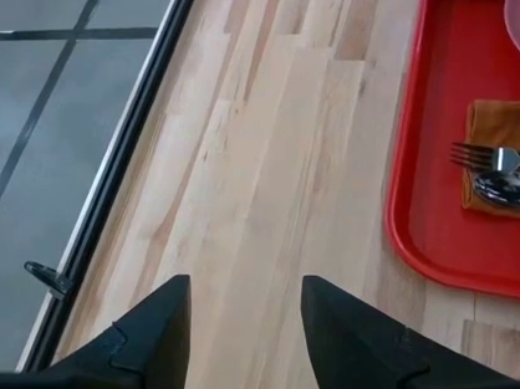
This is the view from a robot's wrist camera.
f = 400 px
If this image were displayed normally, would the spoon near (511, 190) show up on the right or left half?
right
If an object at the centre and the spoon near (511, 190) were listed from right to left, would the spoon near (511, 190) be listed after or before the centre object?
before
